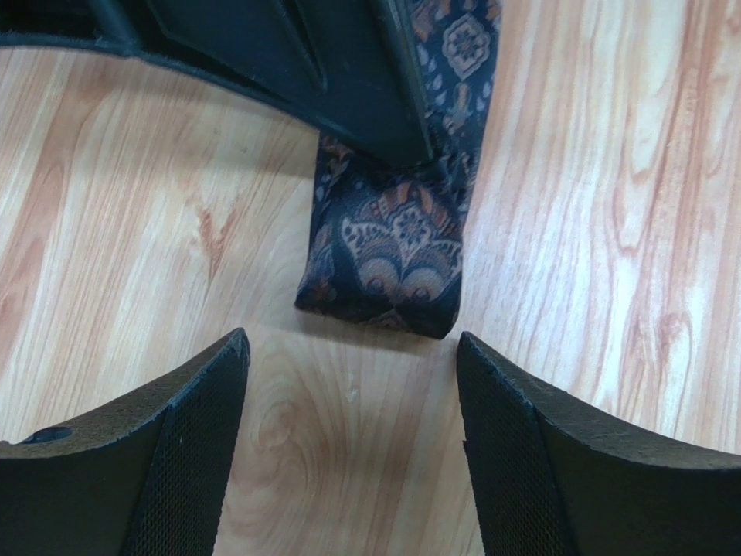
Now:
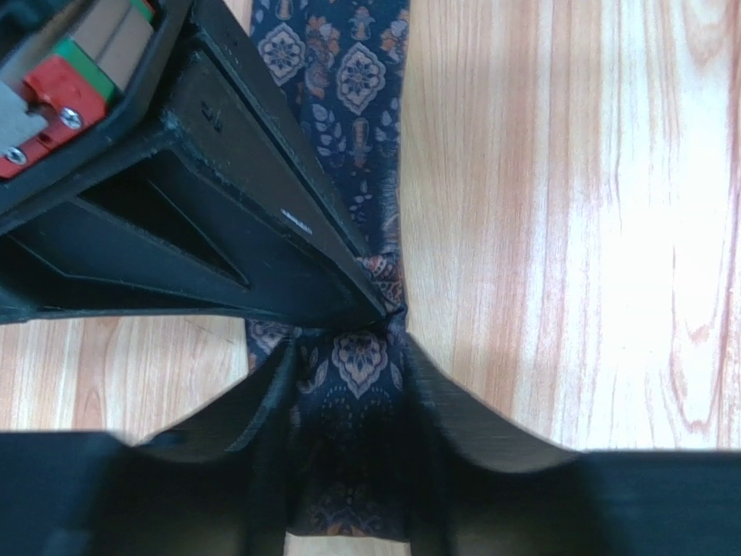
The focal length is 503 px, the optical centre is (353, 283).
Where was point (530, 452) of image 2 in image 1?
on the gripper
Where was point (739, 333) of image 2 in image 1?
[670, 181]
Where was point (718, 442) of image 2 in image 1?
[642, 266]
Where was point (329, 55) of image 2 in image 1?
out of view
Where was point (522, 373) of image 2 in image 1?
[490, 191]
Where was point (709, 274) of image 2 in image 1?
[654, 130]
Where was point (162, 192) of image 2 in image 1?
out of view
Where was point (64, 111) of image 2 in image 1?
out of view
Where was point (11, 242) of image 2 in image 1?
out of view
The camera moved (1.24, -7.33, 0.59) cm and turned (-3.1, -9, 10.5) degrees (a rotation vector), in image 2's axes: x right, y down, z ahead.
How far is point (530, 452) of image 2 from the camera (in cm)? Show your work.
Same point in image 1: it moves with the camera, so can't triangulate
Estimated depth ≈ 6.8 cm
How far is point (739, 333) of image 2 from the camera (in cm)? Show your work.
Same point in image 1: (670, 181)
Lens distortion: small
Corrected for the turn = (670, 181) rotated by (3.1, 9, -10.5) degrees = (769, 66)
Shift in y = 66 - 333 = -267 px
Pixels from centre = 66 - 283 = -217 px
Depth = (focal length × move down - pixels from centre × move ahead) / shift = (503 × (-7.33) - (-217) × 0.59) / (-267) = (-3686.99 - (-128.03)) / (-267) = -3558.96 / (-267) = 13.3 cm
